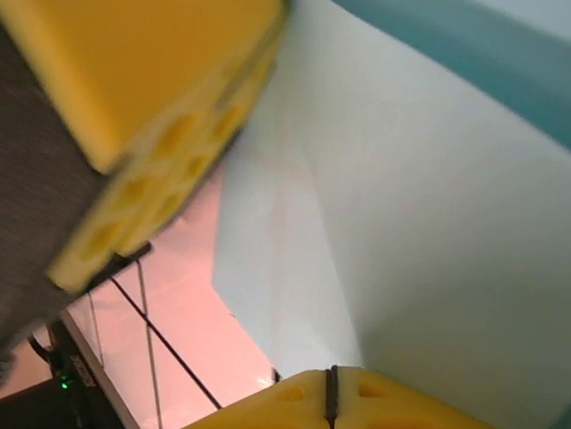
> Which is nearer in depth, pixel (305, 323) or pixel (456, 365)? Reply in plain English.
Pixel (456, 365) is nearer the lens.
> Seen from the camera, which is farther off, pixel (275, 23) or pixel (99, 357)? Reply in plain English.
Probably pixel (99, 357).
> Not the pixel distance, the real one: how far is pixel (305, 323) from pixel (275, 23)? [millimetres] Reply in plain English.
It's about 68 mm.
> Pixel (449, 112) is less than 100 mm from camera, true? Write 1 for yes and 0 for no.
1
